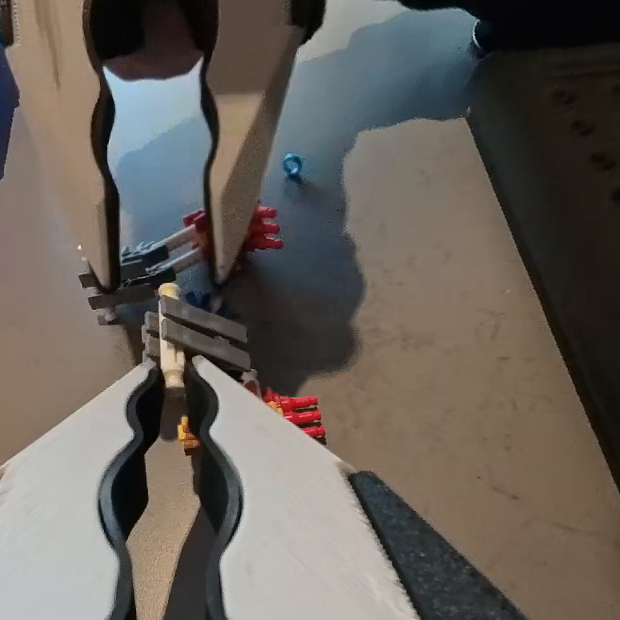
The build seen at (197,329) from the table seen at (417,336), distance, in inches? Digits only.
4

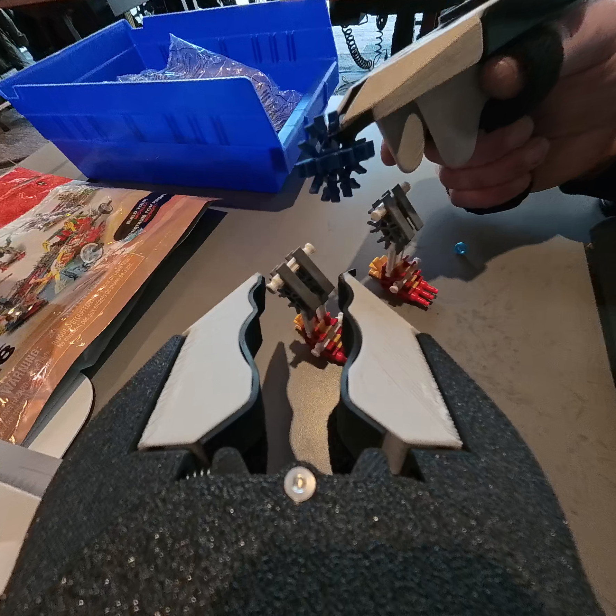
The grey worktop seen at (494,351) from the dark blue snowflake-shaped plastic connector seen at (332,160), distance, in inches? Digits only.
6

